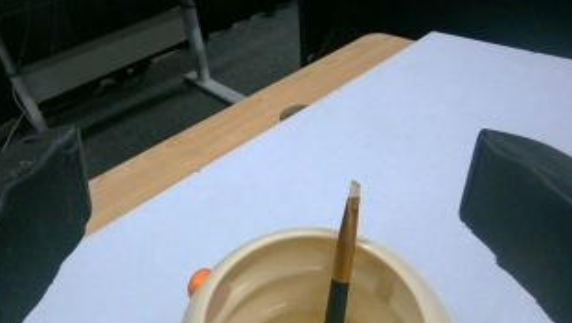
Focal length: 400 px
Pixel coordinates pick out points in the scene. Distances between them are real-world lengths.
The Euclidean distance from point column 22, row 215 to point column 245, row 180 measures twenty-nine centimetres.
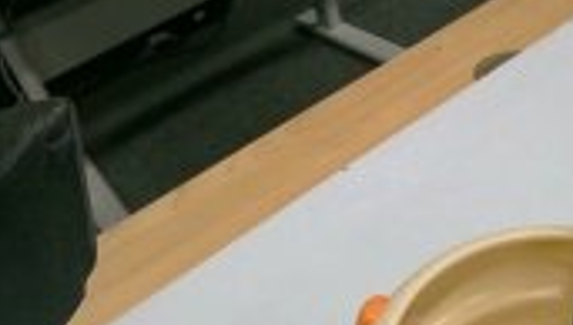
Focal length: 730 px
The Euclidean distance from point column 470, row 5 to point column 507, row 25 measures one hundred fifty centimetres.
